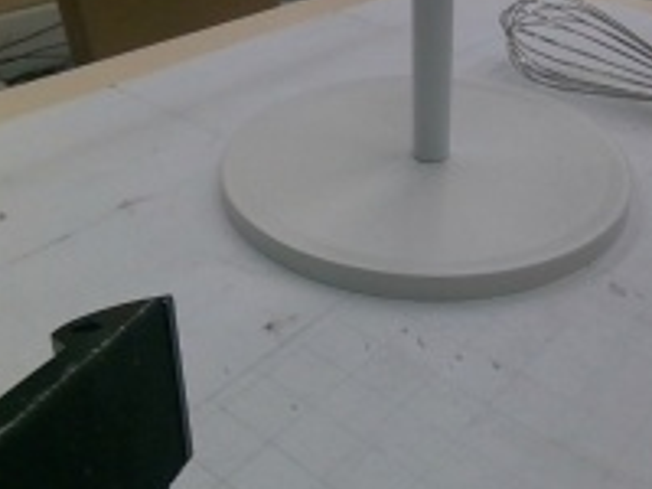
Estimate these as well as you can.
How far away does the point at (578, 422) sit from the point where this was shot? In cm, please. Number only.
23.1

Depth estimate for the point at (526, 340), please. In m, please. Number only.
0.266

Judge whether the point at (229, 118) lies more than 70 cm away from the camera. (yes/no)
no

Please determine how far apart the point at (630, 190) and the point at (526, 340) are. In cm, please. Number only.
12.0

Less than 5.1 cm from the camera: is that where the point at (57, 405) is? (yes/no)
no

